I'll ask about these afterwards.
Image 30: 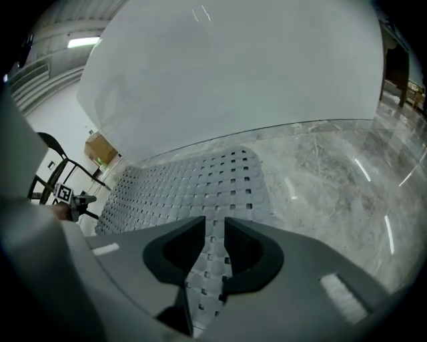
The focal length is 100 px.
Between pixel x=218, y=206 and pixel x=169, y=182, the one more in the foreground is pixel x=218, y=206.
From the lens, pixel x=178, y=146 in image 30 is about 15.7 in away.
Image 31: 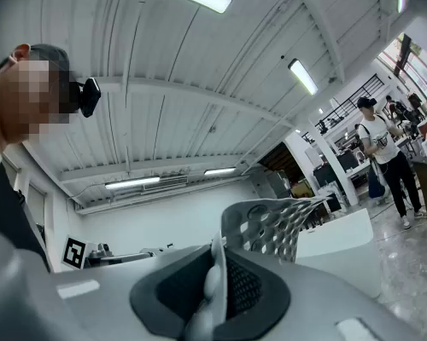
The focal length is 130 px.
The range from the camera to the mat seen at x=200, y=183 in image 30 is 9.2 in.
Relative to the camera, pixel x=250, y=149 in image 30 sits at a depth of 9.8 in.
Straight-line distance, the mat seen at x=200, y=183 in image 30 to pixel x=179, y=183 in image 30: 2.7 in.
